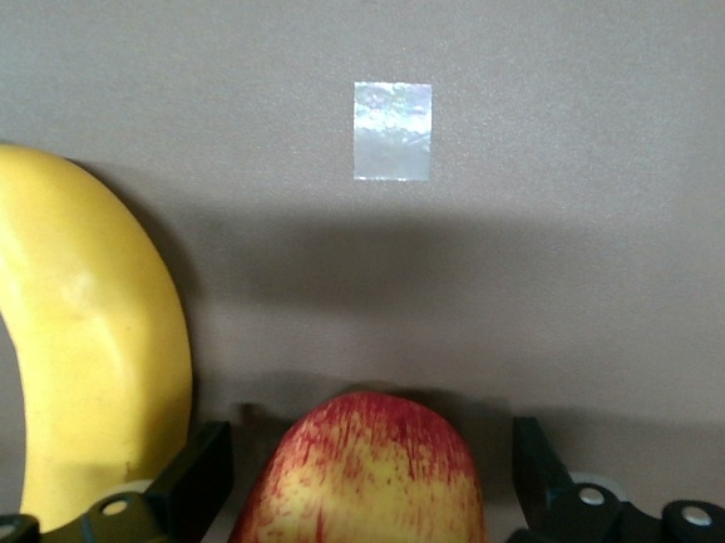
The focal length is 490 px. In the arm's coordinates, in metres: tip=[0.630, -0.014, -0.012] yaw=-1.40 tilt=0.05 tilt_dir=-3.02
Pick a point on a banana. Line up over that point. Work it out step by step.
Banana: at (92, 342)
Where the gripper would land: (374, 431)
Error right in the image ≈ -0.069 m
Error up in the image ≈ 0.044 m
Image right, in the arm's axes = (cos(yaw), sin(yaw)) = (cos(-1.40), sin(-1.40)) = (0.170, -0.985)
Image up, in the arm's axes = (-sin(yaw), cos(yaw)) = (0.985, 0.170)
Move = error right * image right + error up * image up = -0.069 * (0.170, -0.985) + 0.044 * (0.985, 0.170) = (0.032, 0.075) m
Goal = tip + move = (0.630, -0.014) + (0.032, 0.075) = (0.662, 0.061) m
Distance to move = sqrt(0.032^2 + 0.075^2) = 0.082 m
Lined up before the move (within 0.02 m)? 0.082 >= 0.02, so no
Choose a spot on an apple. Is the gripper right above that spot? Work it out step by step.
Apple: at (361, 472)
Where the gripper would land: (374, 431)
Error right in the image ≈ 0.001 m
Error up in the image ≈ 0.016 m, after correcting for the viewing angle (in raw pixels, the point is below the landing spot)
Image right, in the arm's axes = (cos(yaw), sin(yaw)) = (cos(-1.40), sin(-1.40)) = (0.170, -0.985)
Image up, in the arm's axes = (-sin(yaw), cos(yaw)) = (0.985, 0.170)
Move = error right * image right + error up * image up = 0.001 * (0.170, -0.985) + 0.016 * (0.985, 0.170) = (0.016, 0.002) m
Goal = tip + move = (0.630, -0.014) + (0.016, 0.002) = (0.646, -0.012) m
Distance to move = sqrt(0.016^2 + 0.002^2) = 0.016 m
Lined up (within 0.02 m)? 0.016 < 0.02, so yes
